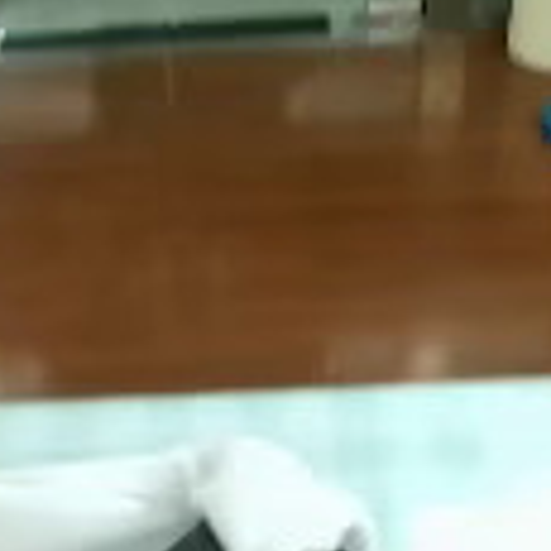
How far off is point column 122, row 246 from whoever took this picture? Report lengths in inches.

About 41.9 inches from the camera.

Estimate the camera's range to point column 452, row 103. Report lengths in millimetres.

I'd estimate 1252 millimetres.

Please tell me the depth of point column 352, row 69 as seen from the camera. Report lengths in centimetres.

The camera is 131.6 centimetres from point column 352, row 69.

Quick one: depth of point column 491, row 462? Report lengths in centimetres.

I'd estimate 84.2 centimetres.

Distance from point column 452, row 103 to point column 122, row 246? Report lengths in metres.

About 0.429 metres, straight-line.

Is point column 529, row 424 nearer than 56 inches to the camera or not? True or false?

true

